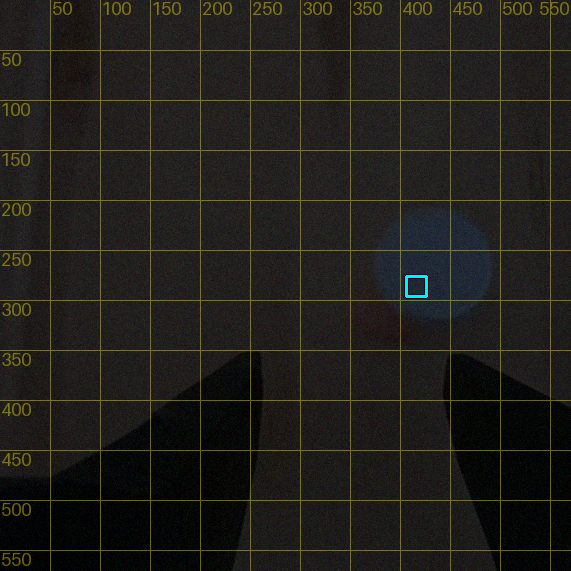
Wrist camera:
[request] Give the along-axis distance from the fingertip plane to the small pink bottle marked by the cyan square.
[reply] It's 1.2 cm.
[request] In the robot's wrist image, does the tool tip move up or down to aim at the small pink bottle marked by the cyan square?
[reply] Shift up.
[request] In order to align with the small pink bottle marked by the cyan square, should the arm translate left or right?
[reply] I'm going with right.
